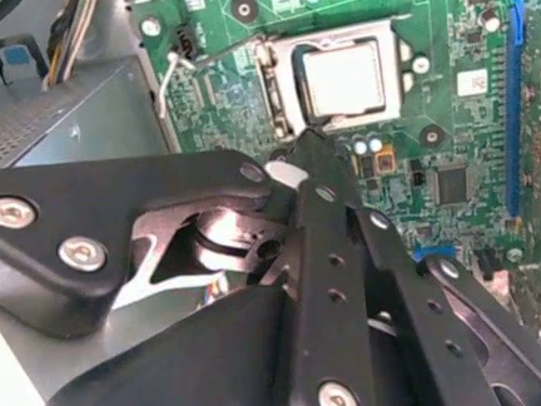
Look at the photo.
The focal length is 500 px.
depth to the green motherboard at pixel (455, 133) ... 23.9cm
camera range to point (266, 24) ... 22.2cm
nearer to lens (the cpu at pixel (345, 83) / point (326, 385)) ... Point (326, 385)
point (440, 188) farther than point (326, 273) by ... 16.5cm
